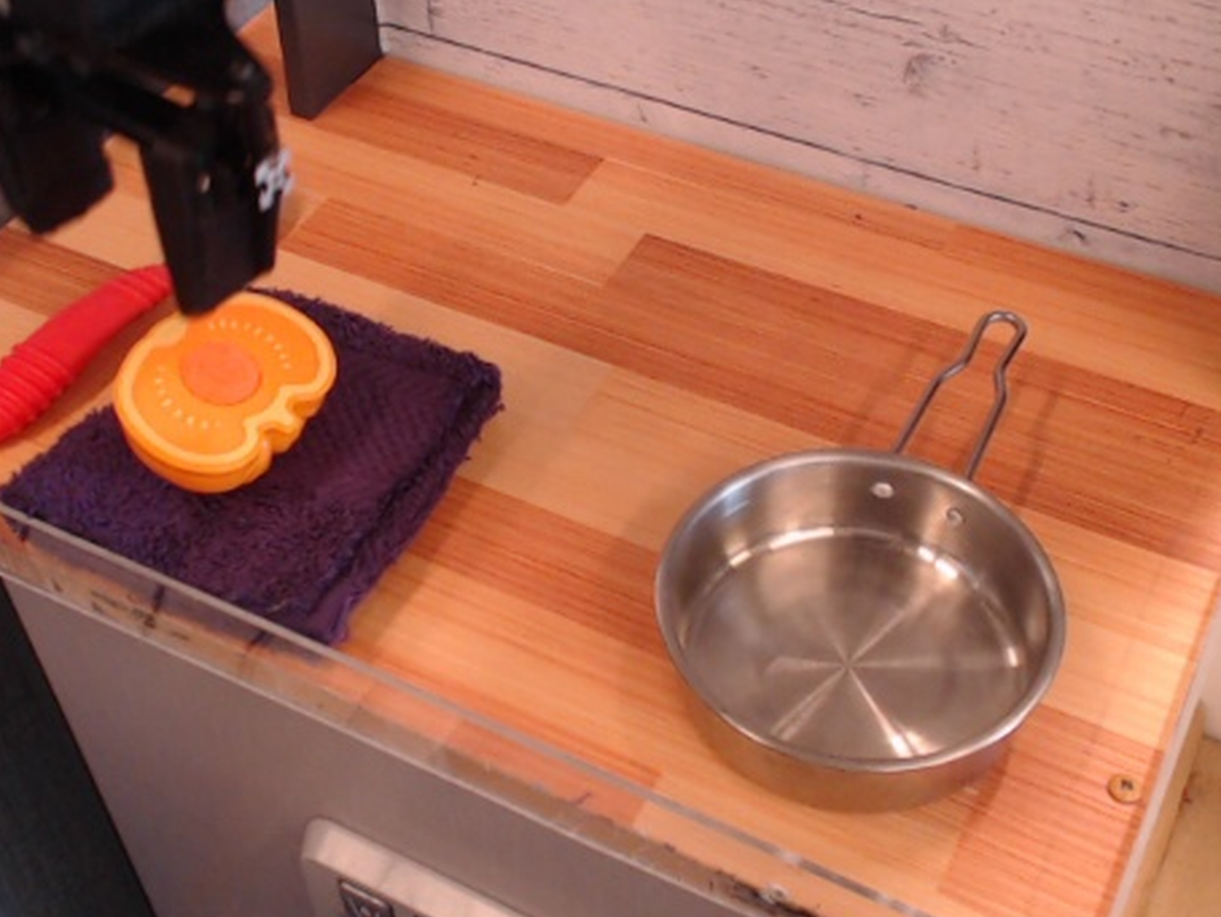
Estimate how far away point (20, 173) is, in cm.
39.5
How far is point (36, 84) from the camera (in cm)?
38.0
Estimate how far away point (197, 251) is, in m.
0.366
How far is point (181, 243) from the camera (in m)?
0.366
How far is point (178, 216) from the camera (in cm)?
36.0
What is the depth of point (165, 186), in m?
0.356
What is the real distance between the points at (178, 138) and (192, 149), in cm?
0.5
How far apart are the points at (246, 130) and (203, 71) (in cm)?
1.5
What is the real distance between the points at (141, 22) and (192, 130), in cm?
2.6
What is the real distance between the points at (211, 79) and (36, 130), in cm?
7.7
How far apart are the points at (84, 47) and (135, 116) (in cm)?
2.1
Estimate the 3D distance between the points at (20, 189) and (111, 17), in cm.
7.0
